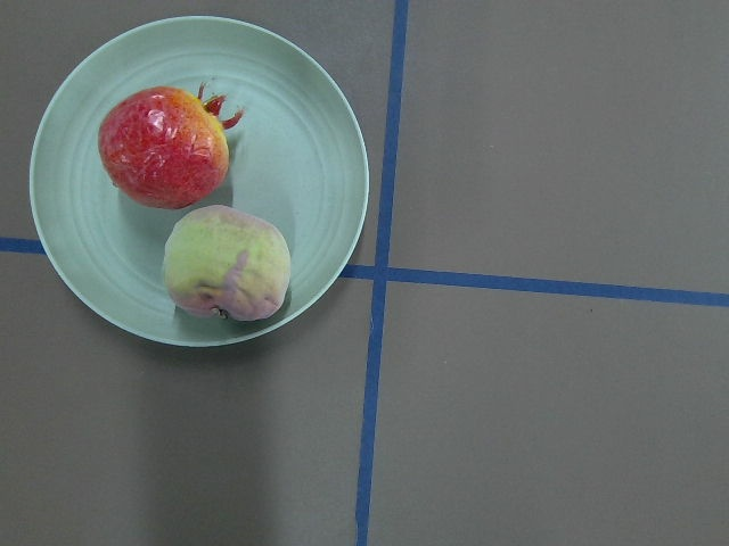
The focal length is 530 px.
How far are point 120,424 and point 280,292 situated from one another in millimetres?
158

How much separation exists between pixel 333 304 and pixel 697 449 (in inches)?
11.83

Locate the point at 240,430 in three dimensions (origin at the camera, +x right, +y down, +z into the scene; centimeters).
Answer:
(-8.9, 11.5, 37.7)

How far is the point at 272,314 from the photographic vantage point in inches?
14.38

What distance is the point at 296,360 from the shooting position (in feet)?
1.254

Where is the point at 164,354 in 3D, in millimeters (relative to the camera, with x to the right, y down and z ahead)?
(-143, 60, 376)

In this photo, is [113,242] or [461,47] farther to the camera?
[461,47]

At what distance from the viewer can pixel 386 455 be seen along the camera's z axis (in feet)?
1.257

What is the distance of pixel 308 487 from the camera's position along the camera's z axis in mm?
378

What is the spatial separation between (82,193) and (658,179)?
430 mm

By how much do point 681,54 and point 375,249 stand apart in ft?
0.963

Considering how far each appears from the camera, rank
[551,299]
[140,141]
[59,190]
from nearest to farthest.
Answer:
[140,141]
[59,190]
[551,299]

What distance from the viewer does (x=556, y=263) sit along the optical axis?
1.314 feet

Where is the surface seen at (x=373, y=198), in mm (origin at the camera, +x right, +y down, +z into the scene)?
(6, -54, 393)

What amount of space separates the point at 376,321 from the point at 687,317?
0.794ft

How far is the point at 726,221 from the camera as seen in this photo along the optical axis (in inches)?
16.27

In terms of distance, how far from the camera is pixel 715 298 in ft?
1.341

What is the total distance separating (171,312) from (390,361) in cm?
15.9

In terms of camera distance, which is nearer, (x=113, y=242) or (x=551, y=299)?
(x=113, y=242)

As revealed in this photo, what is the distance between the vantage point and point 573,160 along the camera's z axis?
0.407 meters

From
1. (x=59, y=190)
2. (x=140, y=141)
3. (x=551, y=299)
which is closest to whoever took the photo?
(x=140, y=141)

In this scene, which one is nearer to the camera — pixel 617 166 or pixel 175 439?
pixel 175 439

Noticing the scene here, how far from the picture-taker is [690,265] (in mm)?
409
